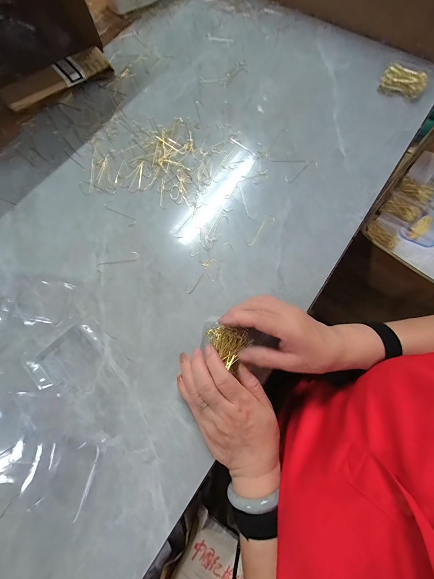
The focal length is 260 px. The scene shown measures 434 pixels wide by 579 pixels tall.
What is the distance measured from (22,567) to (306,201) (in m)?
0.57

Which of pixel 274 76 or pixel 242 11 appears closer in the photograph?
pixel 274 76

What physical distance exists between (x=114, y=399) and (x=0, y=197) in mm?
373

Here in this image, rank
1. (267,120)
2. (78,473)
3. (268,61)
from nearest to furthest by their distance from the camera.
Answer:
1. (78,473)
2. (267,120)
3. (268,61)

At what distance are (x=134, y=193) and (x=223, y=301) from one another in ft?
0.75

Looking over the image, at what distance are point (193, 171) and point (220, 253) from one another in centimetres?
15.6

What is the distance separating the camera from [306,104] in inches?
18.24

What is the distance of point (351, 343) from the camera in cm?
30.0

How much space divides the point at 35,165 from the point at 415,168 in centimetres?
84.4

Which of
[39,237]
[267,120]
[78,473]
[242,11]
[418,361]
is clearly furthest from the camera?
[242,11]

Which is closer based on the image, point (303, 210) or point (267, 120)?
point (303, 210)

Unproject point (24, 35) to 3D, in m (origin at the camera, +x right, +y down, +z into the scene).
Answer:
(-0.388, -0.511, 0.520)

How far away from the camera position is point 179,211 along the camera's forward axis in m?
0.40

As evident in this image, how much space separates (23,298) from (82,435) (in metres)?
0.20

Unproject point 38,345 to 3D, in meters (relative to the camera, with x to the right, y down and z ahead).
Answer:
(-0.237, 0.075, 0.344)

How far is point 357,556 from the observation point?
17.2 cm

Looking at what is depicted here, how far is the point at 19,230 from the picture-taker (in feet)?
1.31

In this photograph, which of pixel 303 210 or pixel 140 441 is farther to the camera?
pixel 303 210

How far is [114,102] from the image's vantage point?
48.3cm

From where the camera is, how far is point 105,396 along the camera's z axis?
32.3 centimetres

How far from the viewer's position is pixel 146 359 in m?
0.33

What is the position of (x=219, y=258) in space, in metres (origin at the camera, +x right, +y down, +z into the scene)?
(0.004, -0.045, 0.375)

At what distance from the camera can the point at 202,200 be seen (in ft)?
1.33
